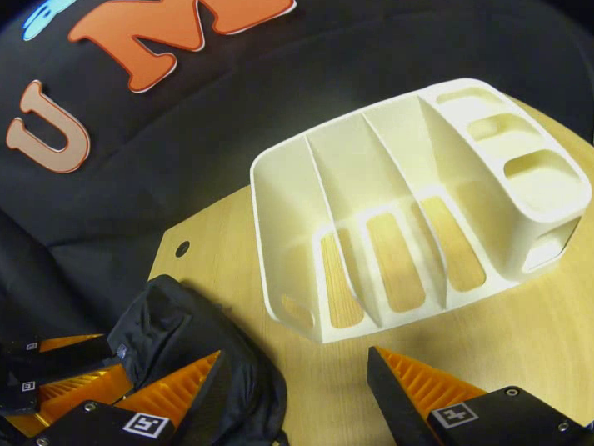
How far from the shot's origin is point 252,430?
0.227 m

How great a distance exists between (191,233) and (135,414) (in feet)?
2.294

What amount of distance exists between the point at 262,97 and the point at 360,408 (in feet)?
1.900

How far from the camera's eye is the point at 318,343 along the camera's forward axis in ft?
0.982

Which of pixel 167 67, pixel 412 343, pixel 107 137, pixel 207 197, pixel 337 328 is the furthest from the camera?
pixel 207 197

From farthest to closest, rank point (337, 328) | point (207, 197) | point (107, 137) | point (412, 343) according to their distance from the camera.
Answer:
1. point (207, 197)
2. point (107, 137)
3. point (337, 328)
4. point (412, 343)

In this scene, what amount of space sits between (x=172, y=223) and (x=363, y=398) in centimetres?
77.2

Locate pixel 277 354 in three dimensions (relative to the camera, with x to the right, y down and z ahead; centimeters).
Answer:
(-2.5, 20.2, 32.2)

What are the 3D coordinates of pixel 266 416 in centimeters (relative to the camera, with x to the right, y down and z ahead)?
(-3.5, 26.2, 24.0)

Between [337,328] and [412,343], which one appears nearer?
[412,343]

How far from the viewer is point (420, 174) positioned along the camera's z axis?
1.192 feet

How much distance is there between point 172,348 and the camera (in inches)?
13.25

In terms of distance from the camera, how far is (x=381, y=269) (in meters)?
0.331

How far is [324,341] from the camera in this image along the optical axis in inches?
11.82

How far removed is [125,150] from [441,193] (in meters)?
0.660

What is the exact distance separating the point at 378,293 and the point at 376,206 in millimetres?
165

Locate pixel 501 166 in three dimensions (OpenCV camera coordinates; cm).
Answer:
(17.7, -6.1, 17.6)

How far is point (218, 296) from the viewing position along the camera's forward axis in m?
0.472

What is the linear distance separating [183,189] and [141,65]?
400 mm

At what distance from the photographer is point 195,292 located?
1.595ft

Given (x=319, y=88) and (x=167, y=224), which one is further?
(x=167, y=224)

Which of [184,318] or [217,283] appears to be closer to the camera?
[184,318]

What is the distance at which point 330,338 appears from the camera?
0.982 ft
